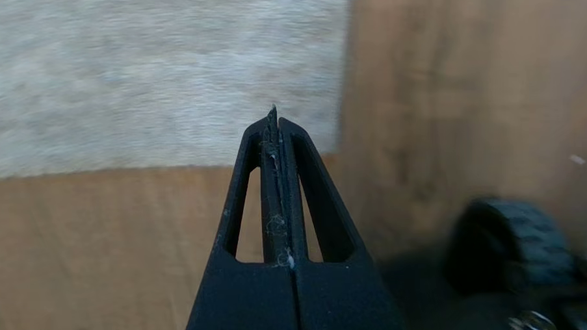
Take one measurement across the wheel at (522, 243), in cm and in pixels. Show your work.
True size: about 15.1 cm
Endpoints: (448, 248), (565, 241)
Size in pixels = sqrt((565 - 448)^2 + (248 - 241)^2) = 117 px
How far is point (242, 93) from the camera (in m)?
0.450
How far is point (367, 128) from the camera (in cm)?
49.7
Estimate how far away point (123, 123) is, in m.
0.466
